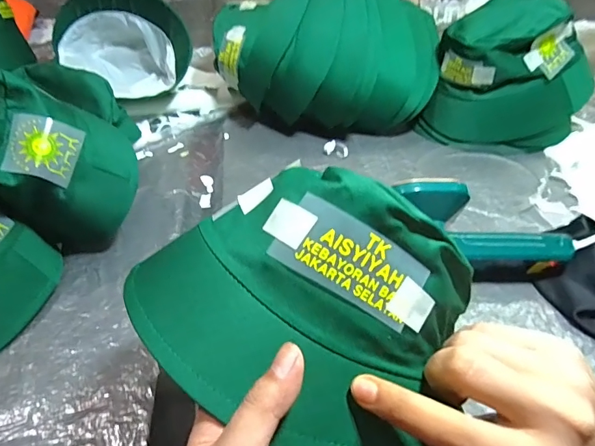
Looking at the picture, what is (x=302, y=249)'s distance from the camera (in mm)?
216

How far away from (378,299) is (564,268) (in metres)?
0.33

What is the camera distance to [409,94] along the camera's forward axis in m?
0.62

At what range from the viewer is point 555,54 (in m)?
0.59

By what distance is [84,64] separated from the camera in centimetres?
66.1

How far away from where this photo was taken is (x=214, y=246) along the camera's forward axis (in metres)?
0.24

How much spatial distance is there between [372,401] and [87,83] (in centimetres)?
46.9

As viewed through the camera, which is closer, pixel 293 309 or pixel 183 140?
pixel 293 309

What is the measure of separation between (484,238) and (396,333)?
258 mm

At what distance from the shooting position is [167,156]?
23.08 inches

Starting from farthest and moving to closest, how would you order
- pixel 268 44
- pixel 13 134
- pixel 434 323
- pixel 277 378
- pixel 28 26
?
1. pixel 28 26
2. pixel 268 44
3. pixel 13 134
4. pixel 434 323
5. pixel 277 378

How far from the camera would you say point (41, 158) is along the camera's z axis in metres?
0.35

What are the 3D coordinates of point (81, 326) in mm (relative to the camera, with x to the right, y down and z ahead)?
(-201, 96, 371)

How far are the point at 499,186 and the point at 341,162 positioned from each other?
200mm

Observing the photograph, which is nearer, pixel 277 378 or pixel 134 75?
pixel 277 378

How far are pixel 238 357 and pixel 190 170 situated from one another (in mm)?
407

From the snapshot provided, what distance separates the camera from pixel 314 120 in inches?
24.79

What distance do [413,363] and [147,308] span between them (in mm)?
143

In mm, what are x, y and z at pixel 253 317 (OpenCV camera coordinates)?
(-23, 48, 215)

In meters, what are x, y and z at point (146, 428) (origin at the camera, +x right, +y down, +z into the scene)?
(-0.117, 0.159, 0.315)

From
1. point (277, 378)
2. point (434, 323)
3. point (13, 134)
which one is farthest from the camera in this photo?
point (13, 134)

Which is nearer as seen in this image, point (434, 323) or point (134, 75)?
point (434, 323)

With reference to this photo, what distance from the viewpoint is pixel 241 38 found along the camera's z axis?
0.60 metres
